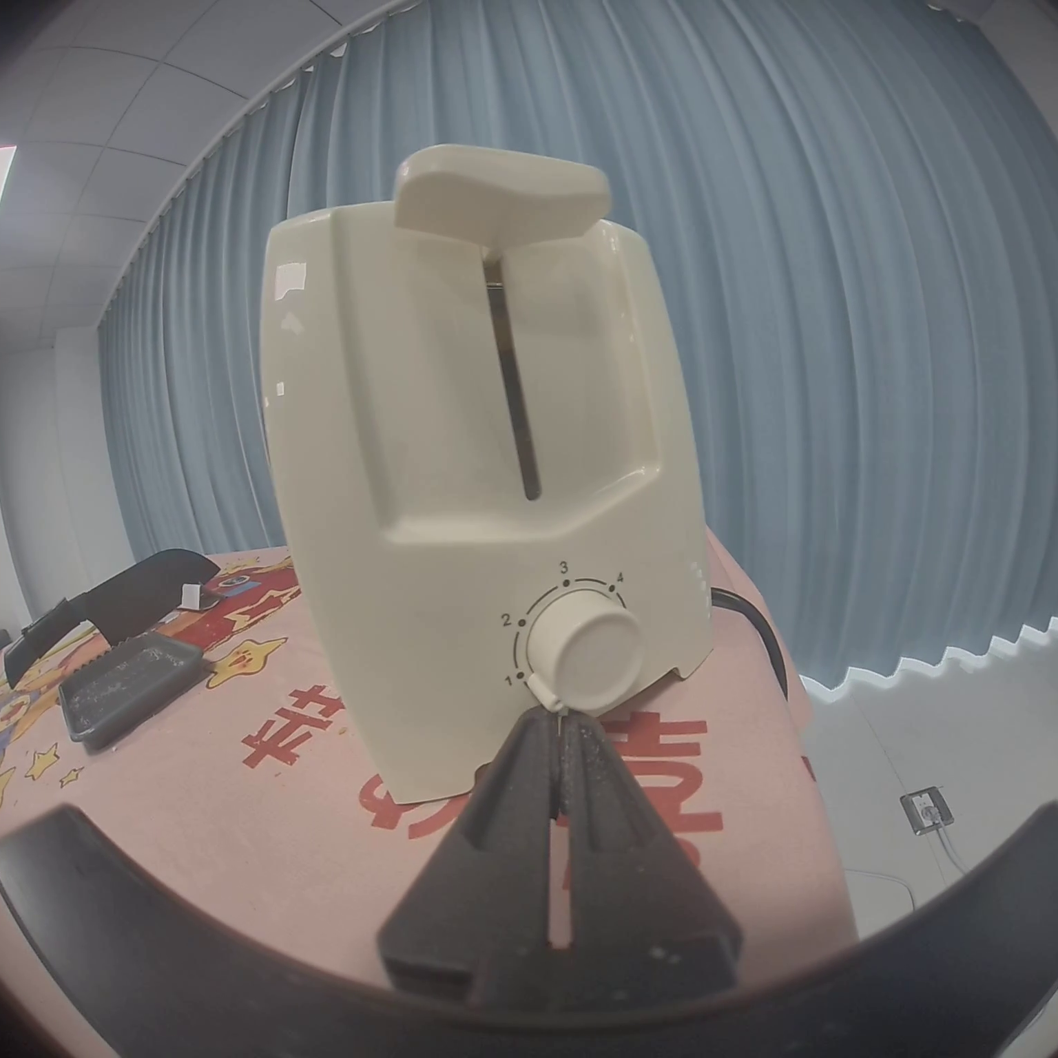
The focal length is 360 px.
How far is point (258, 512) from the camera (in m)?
1.22
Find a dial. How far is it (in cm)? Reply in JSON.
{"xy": [585, 655], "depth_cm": 8.2}
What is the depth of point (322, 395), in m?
0.06
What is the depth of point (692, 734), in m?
0.10
